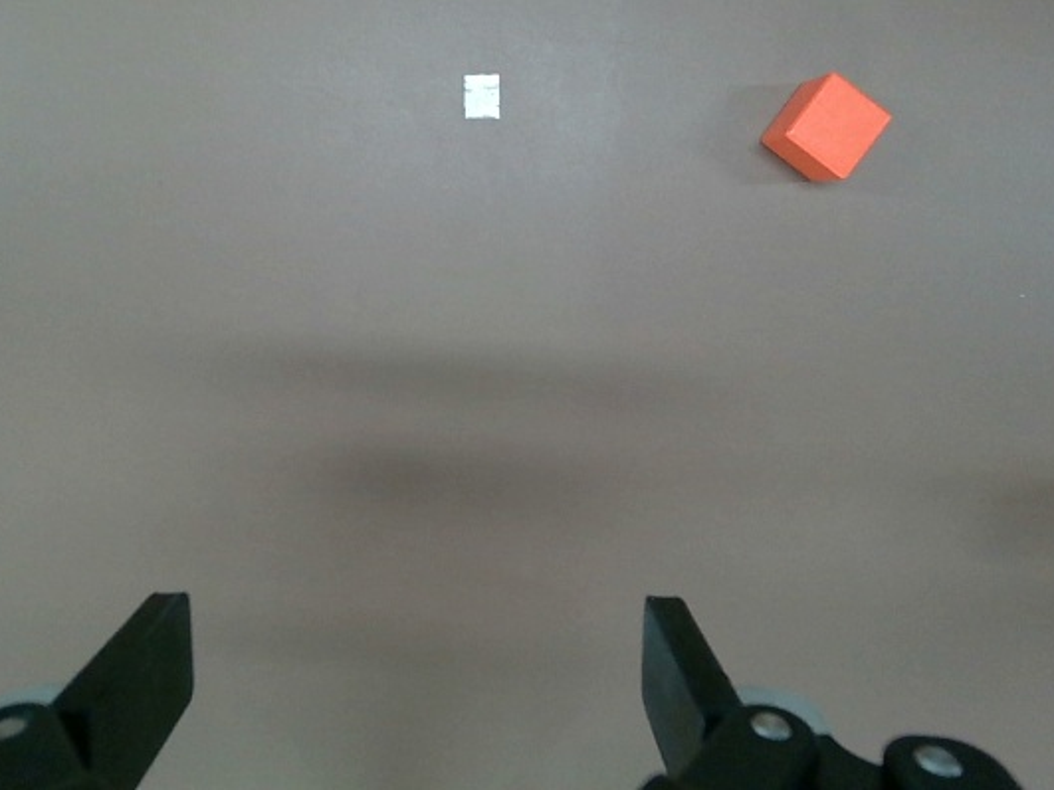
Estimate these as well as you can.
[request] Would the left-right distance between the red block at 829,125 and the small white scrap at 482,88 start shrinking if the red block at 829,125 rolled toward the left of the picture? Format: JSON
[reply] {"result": "yes"}
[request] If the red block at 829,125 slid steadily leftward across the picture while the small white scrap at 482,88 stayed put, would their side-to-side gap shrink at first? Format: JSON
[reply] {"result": "yes"}
